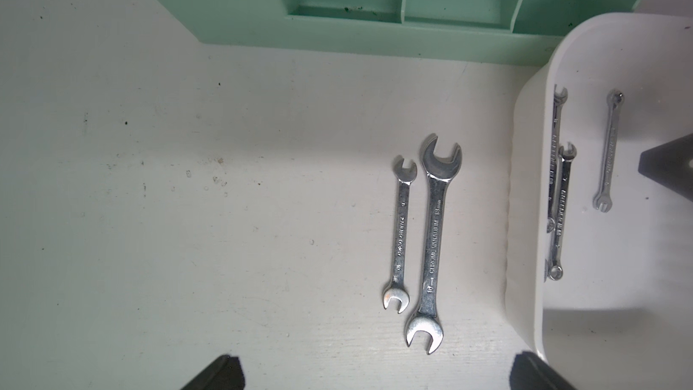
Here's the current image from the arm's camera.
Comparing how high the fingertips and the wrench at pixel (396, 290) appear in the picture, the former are lower.
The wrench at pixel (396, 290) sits 15.3cm from the gripper's fingertips.
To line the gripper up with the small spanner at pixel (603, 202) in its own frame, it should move 19.9cm right and 2.5cm down.
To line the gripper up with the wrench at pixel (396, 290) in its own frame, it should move 1.4cm right and 8.5cm down.
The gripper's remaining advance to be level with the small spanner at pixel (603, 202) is 16.6cm.
